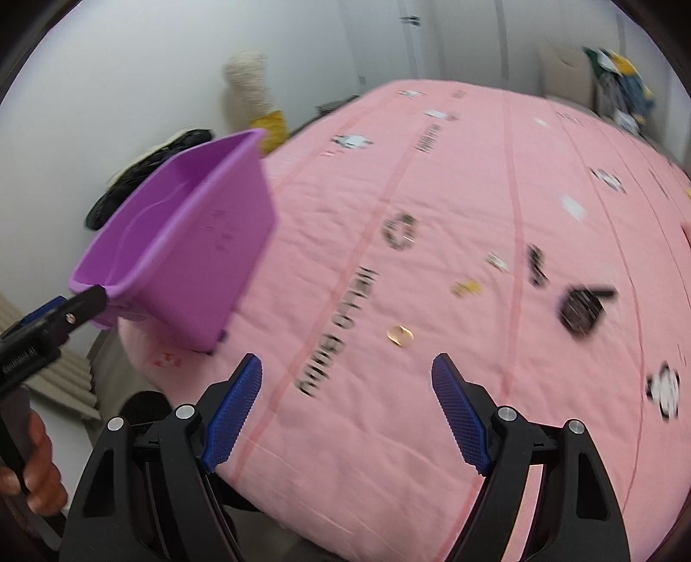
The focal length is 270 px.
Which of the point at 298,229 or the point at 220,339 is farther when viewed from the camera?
the point at 298,229

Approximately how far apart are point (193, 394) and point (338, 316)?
0.233 metres

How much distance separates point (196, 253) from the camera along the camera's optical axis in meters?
0.276

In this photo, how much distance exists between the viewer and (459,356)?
28.4 centimetres

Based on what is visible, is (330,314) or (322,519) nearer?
(322,519)

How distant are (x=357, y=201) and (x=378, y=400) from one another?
1.175ft

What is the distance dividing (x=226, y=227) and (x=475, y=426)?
1.164 feet

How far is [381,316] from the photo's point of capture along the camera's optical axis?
338 millimetres

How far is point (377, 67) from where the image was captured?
2.117 metres

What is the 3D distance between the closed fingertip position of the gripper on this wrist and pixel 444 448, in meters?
0.186

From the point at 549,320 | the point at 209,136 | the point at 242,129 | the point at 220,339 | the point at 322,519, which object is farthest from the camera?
the point at 242,129

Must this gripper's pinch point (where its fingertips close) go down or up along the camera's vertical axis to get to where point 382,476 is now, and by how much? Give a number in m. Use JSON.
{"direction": "down", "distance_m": 0.149}

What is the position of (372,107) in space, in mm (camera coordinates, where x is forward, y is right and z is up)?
(822, 94, 708)

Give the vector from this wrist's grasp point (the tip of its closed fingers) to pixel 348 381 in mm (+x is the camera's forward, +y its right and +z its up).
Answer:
(166, 0, -64)

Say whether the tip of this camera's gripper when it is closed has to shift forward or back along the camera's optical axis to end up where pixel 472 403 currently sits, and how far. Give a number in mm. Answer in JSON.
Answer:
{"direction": "back", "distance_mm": 52}

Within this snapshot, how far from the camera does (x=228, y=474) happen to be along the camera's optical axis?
246 mm

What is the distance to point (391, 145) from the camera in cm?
60.0

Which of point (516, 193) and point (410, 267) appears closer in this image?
point (410, 267)

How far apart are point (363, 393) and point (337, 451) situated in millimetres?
73

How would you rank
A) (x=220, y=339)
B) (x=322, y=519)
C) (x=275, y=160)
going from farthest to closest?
(x=275, y=160) > (x=220, y=339) > (x=322, y=519)

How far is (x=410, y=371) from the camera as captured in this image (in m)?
0.288

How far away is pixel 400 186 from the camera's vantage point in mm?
486

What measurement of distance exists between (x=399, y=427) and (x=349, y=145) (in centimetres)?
66.4

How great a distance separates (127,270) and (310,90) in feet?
8.314

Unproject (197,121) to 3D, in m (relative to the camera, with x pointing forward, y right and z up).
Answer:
(1.264, -0.992, 1.142)

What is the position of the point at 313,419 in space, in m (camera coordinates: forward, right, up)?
(0.272, -0.038, -0.140)

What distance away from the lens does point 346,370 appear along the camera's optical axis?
30.4cm
